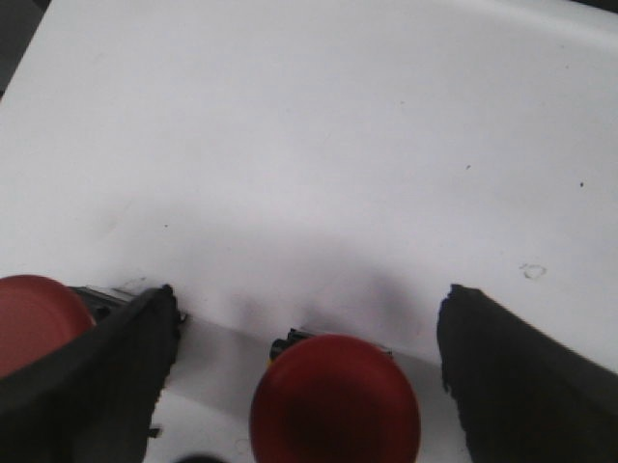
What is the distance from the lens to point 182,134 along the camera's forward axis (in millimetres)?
202

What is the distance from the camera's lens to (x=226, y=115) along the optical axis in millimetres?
203

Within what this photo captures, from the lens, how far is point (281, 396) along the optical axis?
10.8cm

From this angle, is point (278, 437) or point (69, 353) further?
point (278, 437)

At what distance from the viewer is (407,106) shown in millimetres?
200

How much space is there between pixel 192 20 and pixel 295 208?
0.323ft

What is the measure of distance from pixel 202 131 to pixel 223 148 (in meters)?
0.01

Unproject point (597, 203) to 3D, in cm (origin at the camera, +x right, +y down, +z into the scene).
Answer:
(11.3, -0.3, 18.8)

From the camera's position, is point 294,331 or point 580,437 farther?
point 294,331

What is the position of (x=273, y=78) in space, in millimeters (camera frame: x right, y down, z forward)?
(-16, -57, 205)

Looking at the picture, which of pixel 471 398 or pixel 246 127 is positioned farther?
pixel 246 127

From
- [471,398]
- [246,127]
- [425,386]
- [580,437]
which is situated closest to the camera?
[580,437]

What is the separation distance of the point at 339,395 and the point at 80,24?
0.20 meters

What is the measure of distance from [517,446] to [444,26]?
174mm

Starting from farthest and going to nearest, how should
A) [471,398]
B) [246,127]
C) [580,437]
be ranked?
[246,127], [471,398], [580,437]

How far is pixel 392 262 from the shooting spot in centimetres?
18.6

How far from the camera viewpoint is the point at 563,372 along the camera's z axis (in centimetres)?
7.4

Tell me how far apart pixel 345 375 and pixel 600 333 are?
12.2 cm

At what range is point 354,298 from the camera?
184 mm

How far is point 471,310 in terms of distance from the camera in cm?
10.4

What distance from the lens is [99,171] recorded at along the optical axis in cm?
20.0

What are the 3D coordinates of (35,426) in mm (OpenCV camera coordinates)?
(-37, 29, 63)

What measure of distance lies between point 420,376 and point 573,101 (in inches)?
5.04
